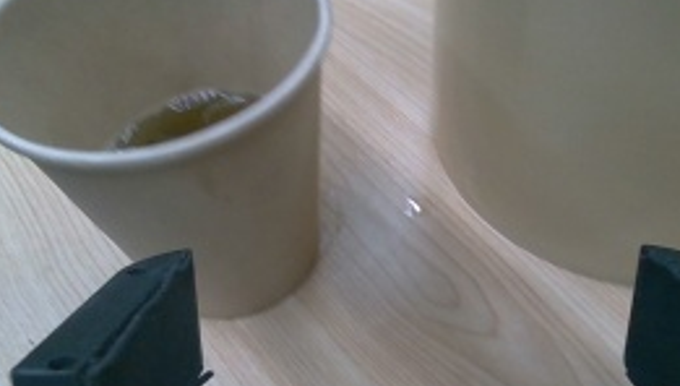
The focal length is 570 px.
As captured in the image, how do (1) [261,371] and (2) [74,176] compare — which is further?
(1) [261,371]

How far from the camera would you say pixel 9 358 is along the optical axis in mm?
163

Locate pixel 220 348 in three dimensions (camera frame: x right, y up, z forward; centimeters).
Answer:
(-3.4, -4.4, 16.0)

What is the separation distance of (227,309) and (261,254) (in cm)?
2.9

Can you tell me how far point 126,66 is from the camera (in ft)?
0.506

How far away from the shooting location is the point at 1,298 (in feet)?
0.576

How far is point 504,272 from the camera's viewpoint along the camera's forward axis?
0.555ft

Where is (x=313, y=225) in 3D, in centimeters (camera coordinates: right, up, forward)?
(-0.7, -0.9, 16.0)

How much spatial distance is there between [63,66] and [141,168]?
60 millimetres

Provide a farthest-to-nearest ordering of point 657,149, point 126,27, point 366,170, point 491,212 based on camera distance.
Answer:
point 366,170
point 491,212
point 126,27
point 657,149

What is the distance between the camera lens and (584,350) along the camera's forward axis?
0.153 metres

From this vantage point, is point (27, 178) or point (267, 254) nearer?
point (267, 254)

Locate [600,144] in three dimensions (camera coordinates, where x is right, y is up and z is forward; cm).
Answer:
(6.0, 1.1, 12.9)

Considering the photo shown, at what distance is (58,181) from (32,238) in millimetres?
97

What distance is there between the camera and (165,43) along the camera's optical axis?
157mm

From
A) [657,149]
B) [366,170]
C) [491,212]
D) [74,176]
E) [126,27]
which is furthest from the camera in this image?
[366,170]

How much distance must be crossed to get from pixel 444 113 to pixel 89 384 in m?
0.142

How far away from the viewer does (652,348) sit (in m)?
0.085

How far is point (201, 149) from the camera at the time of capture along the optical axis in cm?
9.9

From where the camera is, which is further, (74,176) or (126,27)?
(126,27)

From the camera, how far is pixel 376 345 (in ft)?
0.518

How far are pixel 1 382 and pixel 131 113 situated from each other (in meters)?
0.084

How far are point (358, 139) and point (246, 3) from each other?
0.071m
